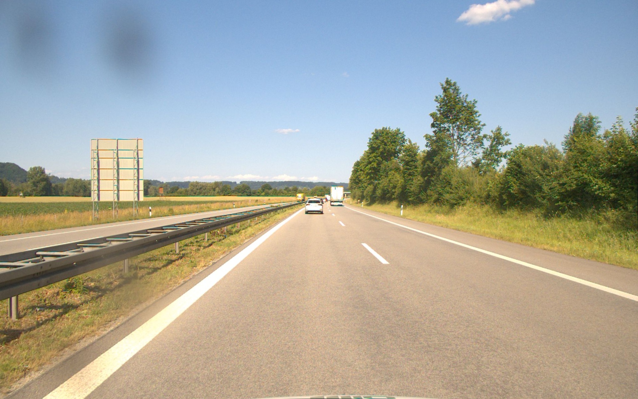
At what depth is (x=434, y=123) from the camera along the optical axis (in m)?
53.5

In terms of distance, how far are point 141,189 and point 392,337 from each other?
50.2 m

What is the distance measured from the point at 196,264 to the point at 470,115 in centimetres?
4539

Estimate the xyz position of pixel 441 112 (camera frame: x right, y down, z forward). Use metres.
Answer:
(11.83, -8.02, 54.09)

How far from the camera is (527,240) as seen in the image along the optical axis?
2091 cm

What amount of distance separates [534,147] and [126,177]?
124 ft

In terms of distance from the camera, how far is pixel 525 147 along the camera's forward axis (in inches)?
1308

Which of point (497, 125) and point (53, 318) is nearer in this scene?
point (53, 318)

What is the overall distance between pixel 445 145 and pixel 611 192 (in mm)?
31300

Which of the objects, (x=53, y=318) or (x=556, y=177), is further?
(x=556, y=177)

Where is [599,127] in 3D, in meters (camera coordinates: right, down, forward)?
(16.27, -3.89, 31.67)

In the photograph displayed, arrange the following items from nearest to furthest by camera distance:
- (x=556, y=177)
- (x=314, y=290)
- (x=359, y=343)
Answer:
1. (x=359, y=343)
2. (x=314, y=290)
3. (x=556, y=177)

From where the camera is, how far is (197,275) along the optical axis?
34.6ft

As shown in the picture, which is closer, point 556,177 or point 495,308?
point 495,308

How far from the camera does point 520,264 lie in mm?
13537

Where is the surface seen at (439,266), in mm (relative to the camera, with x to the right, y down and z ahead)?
(2674, 1556, 12485)

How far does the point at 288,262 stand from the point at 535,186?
67.7 feet

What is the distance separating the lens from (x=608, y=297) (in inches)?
346

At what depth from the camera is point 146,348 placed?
5.46 metres

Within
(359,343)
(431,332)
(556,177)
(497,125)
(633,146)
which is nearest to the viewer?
(359,343)

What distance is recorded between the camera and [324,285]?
960 centimetres

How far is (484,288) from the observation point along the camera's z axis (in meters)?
9.53

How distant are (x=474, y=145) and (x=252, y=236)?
38.6 meters
